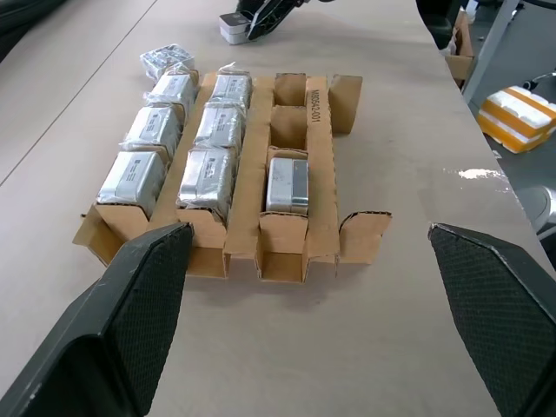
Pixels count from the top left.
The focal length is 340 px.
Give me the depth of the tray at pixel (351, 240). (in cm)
19.3
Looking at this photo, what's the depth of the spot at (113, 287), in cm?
6.5
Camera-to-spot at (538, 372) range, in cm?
6.0
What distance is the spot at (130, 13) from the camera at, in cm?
46.3
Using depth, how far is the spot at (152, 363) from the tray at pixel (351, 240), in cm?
14.0
